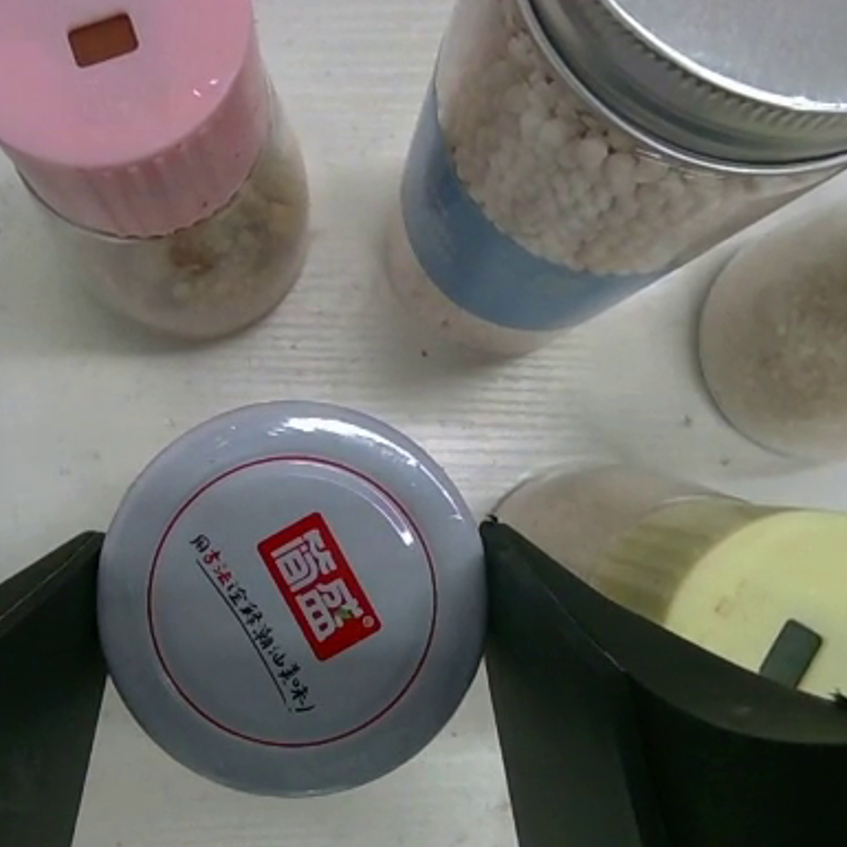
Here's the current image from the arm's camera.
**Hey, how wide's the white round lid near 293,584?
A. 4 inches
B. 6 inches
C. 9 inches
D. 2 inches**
D

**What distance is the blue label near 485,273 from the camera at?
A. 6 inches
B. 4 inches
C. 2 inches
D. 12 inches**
A

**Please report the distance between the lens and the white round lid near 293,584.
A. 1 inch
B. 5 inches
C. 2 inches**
B

